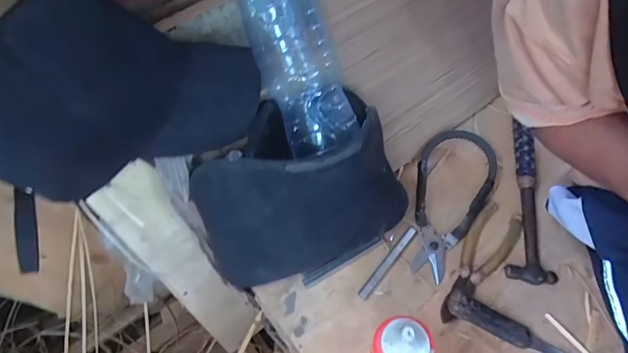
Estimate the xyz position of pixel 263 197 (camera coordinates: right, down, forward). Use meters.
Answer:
(-0.048, 0.020, 0.365)

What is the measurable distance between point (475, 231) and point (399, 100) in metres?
0.193

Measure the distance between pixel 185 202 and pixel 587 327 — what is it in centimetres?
45.8

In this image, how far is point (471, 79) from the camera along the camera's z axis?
1.836 feet

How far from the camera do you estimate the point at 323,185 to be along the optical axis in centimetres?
35.3

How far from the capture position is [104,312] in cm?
69.7

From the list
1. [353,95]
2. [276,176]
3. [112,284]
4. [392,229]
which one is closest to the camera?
[276,176]

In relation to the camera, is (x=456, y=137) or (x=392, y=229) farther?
(x=456, y=137)

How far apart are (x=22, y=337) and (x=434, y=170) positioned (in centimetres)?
81.4

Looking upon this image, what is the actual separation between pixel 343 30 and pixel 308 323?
33.3 cm

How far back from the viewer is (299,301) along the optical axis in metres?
0.463

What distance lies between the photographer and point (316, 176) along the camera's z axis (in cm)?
34.4

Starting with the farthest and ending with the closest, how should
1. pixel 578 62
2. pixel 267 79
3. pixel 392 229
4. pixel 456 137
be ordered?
pixel 456 137 → pixel 392 229 → pixel 267 79 → pixel 578 62

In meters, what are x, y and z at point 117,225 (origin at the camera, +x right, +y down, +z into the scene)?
(-0.198, 0.049, 0.387)

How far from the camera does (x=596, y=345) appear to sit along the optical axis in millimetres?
414

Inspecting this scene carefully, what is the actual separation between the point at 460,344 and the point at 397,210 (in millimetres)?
164

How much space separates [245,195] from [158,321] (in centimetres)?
56.2

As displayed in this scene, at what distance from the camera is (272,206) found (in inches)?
14.55

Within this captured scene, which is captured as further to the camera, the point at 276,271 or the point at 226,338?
the point at 226,338

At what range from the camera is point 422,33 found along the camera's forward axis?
0.473 metres

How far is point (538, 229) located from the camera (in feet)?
1.582

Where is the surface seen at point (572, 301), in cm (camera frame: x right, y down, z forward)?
(29.7, 14.3, 44.1)

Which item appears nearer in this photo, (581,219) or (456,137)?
(581,219)
